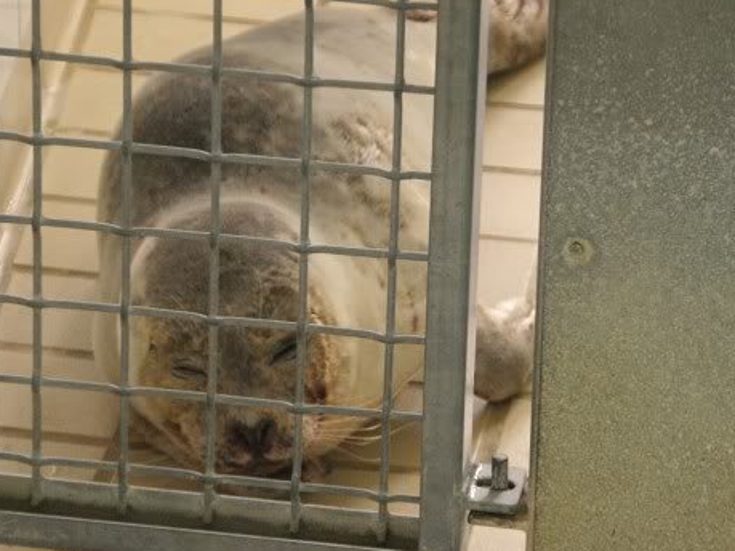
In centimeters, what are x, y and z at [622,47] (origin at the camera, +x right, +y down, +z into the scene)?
(28, -25, 411)

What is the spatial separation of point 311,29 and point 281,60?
2.10 meters

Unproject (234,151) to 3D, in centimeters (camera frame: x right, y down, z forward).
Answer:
(-21, -19, 578)

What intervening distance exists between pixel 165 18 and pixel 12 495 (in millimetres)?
3670

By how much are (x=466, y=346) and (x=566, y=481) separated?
21cm

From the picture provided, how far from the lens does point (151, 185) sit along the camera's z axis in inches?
228

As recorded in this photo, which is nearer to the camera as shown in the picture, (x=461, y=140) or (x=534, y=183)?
(x=461, y=140)

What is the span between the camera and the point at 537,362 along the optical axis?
4.36 meters

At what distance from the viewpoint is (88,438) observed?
5.89m

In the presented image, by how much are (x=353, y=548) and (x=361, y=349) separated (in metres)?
0.88

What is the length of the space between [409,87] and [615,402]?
1.63 ft

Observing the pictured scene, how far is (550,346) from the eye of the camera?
435cm

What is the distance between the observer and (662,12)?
4071mm

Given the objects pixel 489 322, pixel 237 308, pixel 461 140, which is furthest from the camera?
pixel 489 322

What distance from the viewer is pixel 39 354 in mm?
4438

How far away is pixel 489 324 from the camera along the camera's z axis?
611 centimetres

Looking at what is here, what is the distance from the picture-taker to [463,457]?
4525 mm

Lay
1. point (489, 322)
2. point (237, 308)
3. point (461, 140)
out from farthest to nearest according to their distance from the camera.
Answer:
point (489, 322) → point (237, 308) → point (461, 140)

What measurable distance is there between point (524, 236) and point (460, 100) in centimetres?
273

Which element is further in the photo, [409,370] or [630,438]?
[409,370]

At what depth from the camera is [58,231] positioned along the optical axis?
691 cm

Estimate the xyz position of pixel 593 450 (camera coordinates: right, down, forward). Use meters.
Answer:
(0.27, 0.21, 4.41)

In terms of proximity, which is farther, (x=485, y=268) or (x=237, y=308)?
(x=485, y=268)
